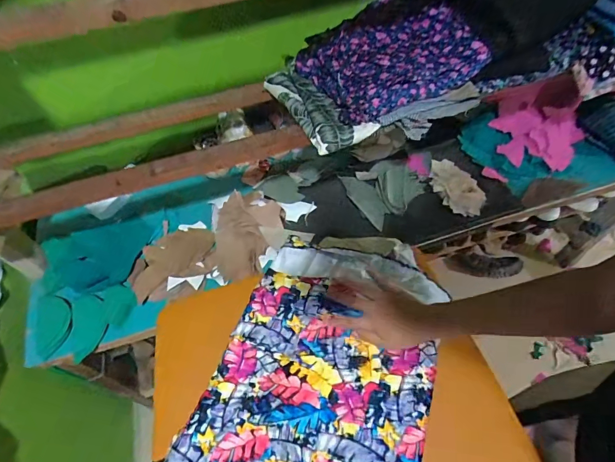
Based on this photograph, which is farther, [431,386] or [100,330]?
[100,330]

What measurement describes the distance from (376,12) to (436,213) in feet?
1.361

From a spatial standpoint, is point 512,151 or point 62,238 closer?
point 62,238

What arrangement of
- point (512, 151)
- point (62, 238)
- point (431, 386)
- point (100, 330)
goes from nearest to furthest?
point (431, 386) < point (100, 330) < point (62, 238) < point (512, 151)

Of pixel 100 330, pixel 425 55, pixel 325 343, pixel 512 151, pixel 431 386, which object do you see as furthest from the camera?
pixel 512 151

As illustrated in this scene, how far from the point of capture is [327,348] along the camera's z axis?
0.553 meters

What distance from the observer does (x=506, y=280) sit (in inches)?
54.75

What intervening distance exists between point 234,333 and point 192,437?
0.471 feet

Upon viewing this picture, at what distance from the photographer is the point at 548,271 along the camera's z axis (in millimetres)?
1385

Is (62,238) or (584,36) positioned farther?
(62,238)

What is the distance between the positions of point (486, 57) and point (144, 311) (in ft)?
2.459

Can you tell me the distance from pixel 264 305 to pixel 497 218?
562 mm

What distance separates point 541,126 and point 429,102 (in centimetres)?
51.1

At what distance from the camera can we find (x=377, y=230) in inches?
32.91

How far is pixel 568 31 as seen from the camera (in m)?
0.653

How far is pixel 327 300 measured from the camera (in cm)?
58.0

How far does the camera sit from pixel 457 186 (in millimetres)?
849

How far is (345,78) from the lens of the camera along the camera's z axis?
596 millimetres

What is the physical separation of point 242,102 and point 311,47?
0.168 metres

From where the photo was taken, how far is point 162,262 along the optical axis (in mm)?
768

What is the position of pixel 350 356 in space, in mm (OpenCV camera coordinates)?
(63, 186, 546)

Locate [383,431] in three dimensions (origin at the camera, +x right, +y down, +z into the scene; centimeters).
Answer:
(10.0, 26.2, 48.3)

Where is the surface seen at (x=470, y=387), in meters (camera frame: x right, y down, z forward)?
(0.338, 0.325, 0.774)
